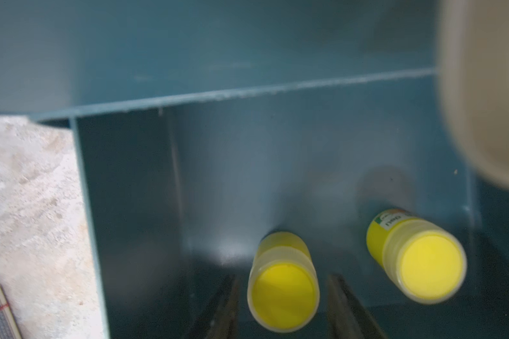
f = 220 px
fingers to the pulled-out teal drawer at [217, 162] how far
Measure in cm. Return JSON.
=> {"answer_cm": 8.8}
